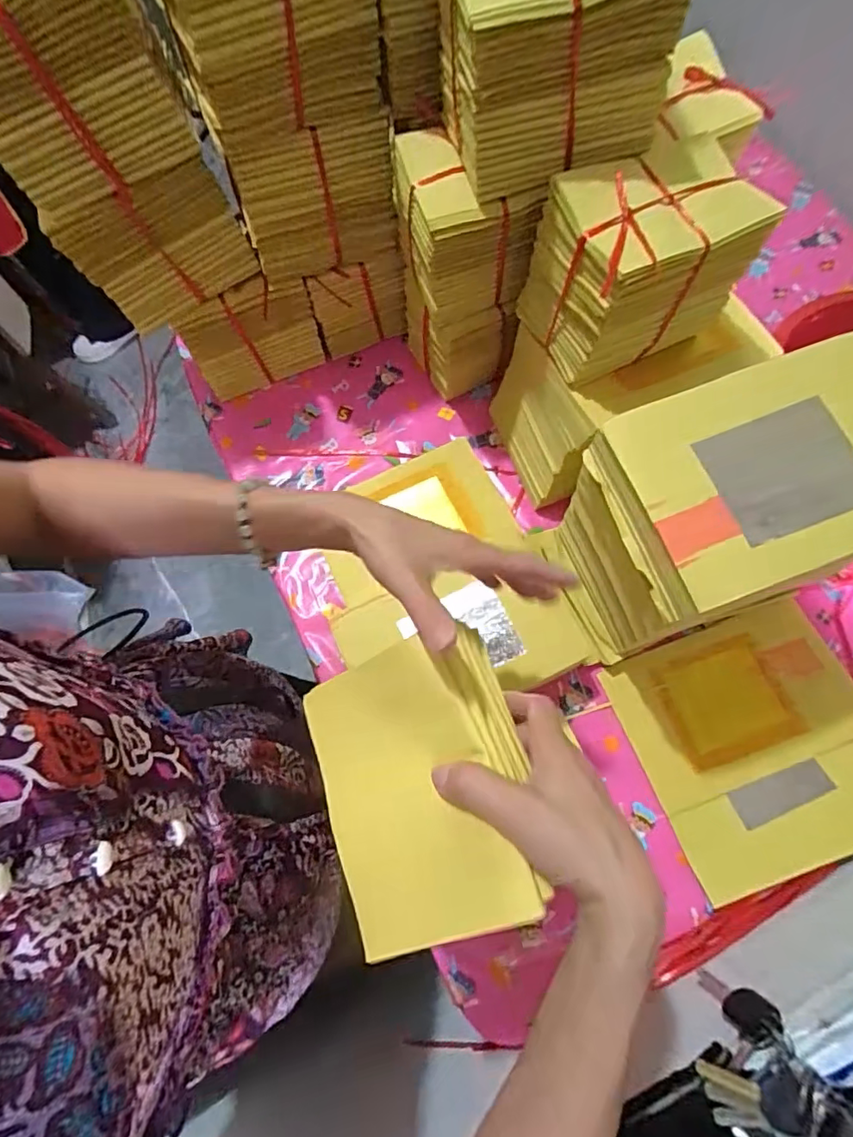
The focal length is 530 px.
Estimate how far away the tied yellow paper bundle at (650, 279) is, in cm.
50.5
